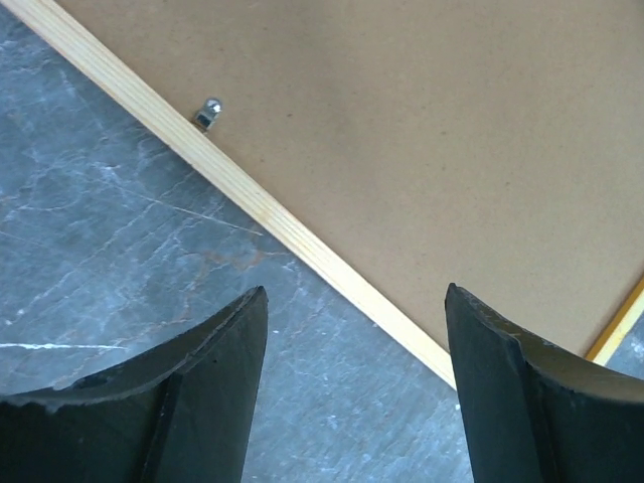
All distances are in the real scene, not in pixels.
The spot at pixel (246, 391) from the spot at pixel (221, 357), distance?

1.0 inches

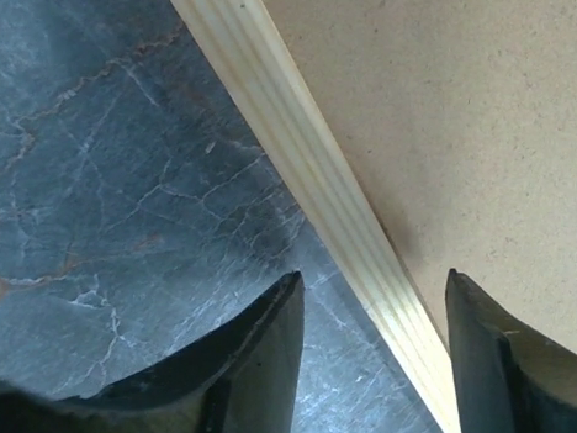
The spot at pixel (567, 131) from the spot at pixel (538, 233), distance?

1.4 inches

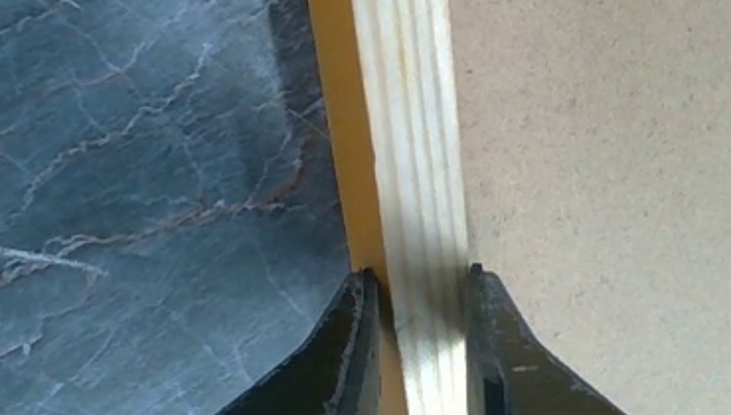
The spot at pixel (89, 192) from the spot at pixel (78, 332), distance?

1.0 inches

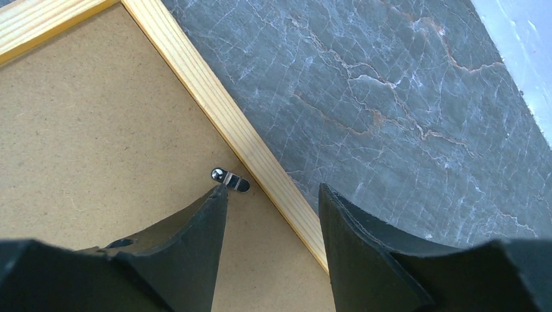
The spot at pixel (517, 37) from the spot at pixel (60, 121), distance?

13.5 inches

